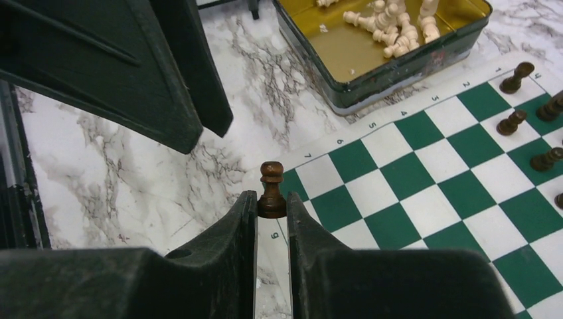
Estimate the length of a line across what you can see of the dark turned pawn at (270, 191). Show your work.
Real size ≈ 2.8 cm
Endpoints: (269, 161), (272, 218)
Apparent size = √((272 - 269)² + (218 - 161)²) = 57 px
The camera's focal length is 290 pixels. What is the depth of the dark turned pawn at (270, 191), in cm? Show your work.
Depth = focal length × real size / apparent size = 290 × 2.8 / 57 = 14.2 cm
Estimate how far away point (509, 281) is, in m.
0.226
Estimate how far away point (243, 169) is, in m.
0.309
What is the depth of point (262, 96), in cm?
34.3
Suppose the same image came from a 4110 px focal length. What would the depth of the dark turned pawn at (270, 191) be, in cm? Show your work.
Depth = focal length × real size / apparent size = 4110 × 2.8 / 57 = 201.9 cm
